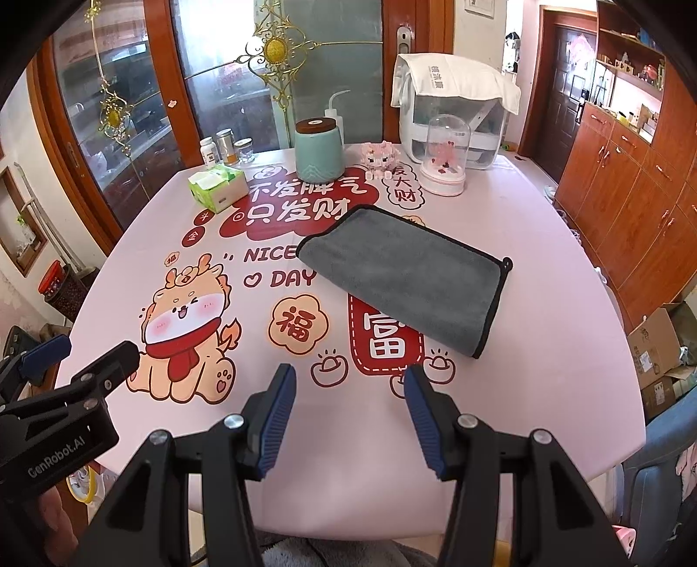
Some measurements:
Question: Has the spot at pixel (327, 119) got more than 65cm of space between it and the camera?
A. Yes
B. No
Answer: B.

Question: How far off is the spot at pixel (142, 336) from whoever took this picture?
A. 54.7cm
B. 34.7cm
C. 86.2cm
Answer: B.

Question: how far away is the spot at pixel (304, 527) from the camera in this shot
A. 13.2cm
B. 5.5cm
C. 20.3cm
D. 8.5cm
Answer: C.

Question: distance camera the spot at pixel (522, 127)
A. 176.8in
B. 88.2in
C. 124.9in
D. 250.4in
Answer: B.

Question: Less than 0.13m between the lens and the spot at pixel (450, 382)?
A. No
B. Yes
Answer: A.

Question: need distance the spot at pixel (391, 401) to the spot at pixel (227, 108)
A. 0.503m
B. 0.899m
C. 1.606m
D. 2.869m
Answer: B.

